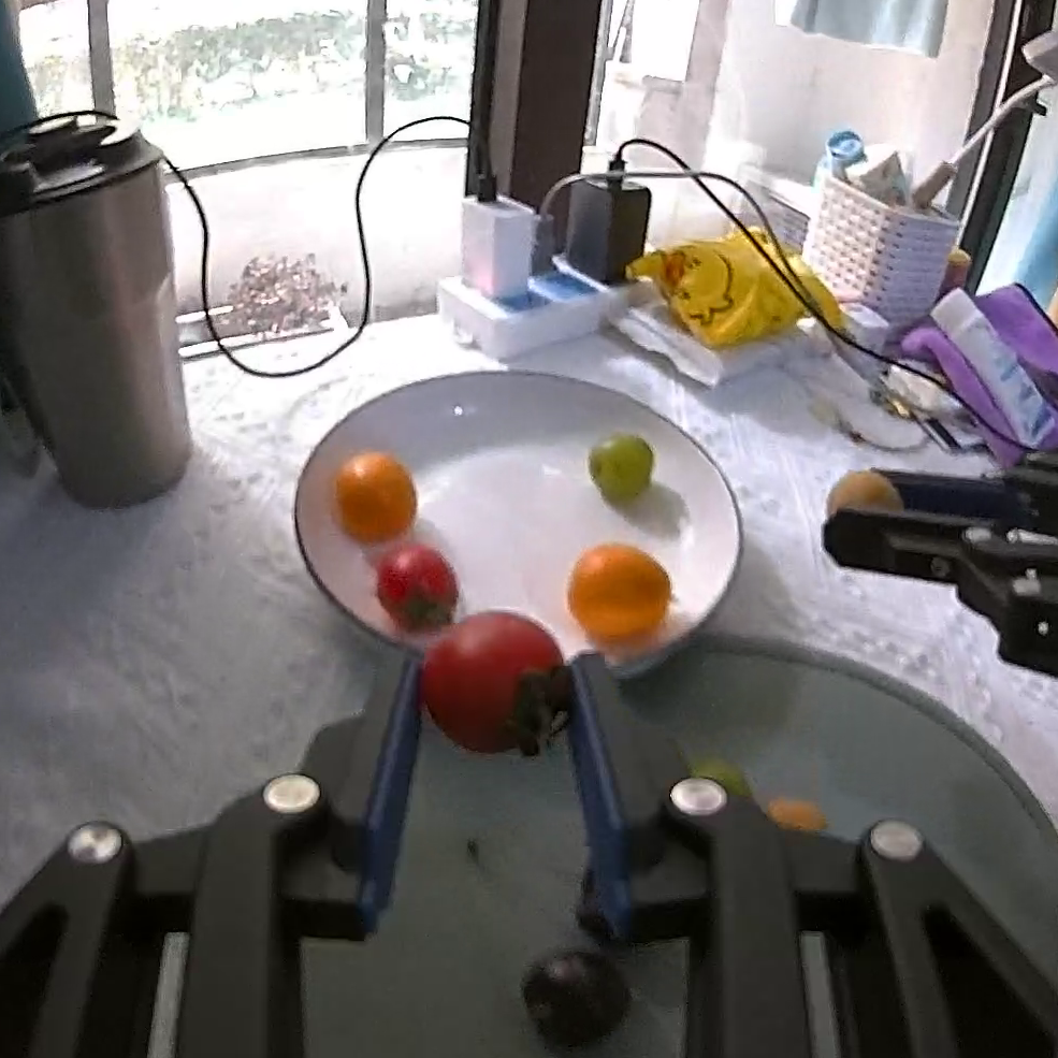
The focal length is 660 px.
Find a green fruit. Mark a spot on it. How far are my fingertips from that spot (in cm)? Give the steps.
Where the fingertips would meet: at (484, 680), depth ≈ 13.1 cm
Green fruit: at (621, 467), depth ≈ 27.9 cm
Ahead = object depth - fingertip depth = 27.9 - 13.1 = 14.8 cm
Right of the fingertips ≈ 5.8 cm
Down from the fingertips ≈ -5.2 cm
Straight-line distance = √(ahead² + right² + down²) = √(14.8² + 5.8² + (-5.2)²) = 16.7 cm
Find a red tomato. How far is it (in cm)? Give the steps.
Pixel: (495, 690)
Edges: (421, 680), (563, 684)
Size in pixels = √((563 - 421)² + (684 - 680)²) = 142 px
True size ≈ 2.5 cm
Depth = focal length · true size / size in pixels = 660 · 2.5 / 142 = 11.6 cm
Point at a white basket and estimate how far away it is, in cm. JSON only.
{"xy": [878, 254], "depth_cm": 39.9}
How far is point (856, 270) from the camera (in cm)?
42.3
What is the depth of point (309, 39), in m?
1.42
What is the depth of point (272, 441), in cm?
32.0
